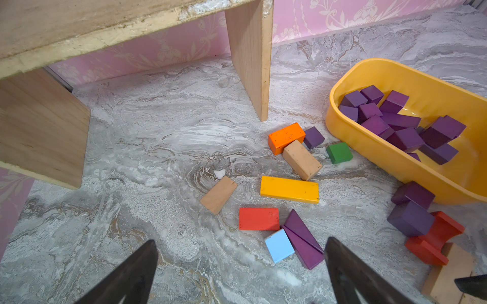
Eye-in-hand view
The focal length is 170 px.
Of the gripper's left or right sides in the wrist camera view, which one lacks the purple brick @ (x=411, y=220)? left
Which way would a fan aimed from the purple brick @ (x=411, y=220) at the orange block @ (x=291, y=133) push the air, left or right as seen by the camera? left
If a gradient fades the image to black at its bottom edge, which of the purple brick @ (x=411, y=220) or the green block @ (x=338, y=150) would be dimmed more? the purple brick
